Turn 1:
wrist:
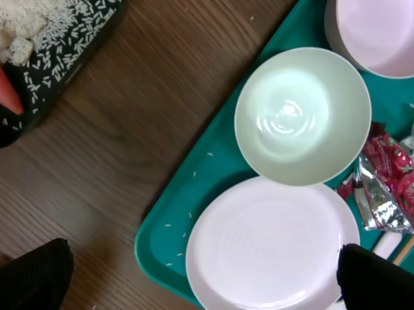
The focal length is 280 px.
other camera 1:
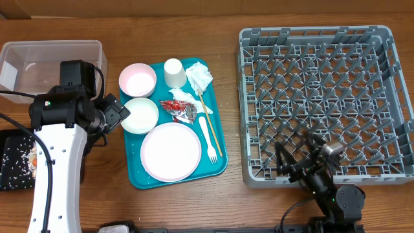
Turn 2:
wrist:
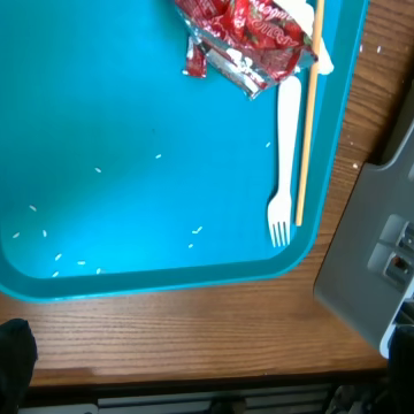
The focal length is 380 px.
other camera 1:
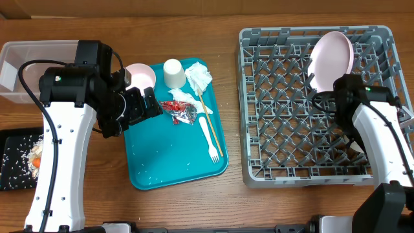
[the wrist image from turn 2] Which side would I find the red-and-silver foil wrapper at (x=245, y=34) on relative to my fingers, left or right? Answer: Right
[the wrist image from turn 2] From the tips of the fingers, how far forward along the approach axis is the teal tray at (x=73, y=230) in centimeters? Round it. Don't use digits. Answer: Twenty centimetres
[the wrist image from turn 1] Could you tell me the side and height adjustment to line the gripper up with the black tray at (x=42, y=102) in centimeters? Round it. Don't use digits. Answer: Left: fifteen centimetres; up: zero centimetres
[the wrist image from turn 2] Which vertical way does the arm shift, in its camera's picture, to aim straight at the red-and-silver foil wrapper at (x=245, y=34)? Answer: Up
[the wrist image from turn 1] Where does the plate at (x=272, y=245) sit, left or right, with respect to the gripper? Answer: Right
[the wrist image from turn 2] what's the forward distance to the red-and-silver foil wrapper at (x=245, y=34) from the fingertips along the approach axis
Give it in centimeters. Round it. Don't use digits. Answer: Twenty centimetres
